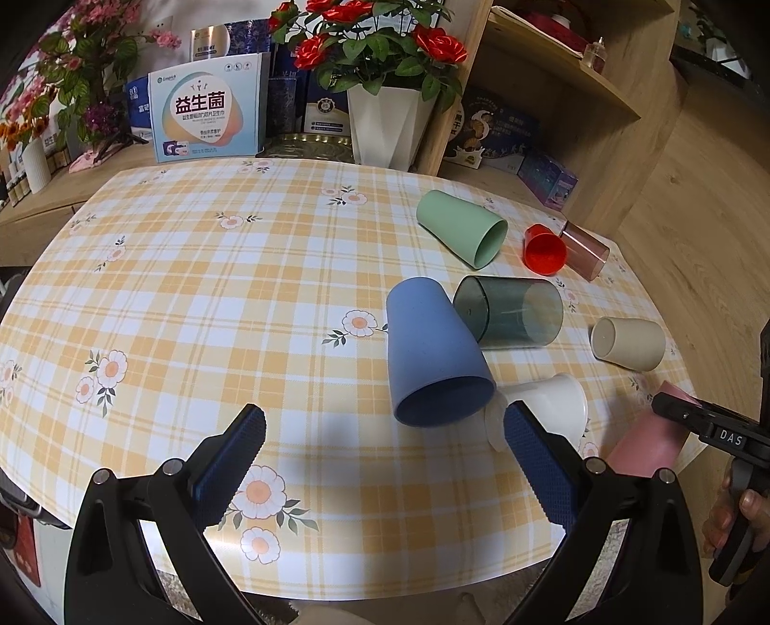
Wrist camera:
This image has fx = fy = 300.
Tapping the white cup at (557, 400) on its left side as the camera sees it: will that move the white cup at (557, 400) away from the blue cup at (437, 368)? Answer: Yes.
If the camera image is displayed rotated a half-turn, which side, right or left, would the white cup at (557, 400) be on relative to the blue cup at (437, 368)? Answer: Left.
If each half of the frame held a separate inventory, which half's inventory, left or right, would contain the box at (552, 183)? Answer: Right.
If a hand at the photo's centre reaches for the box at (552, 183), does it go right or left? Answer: Right.
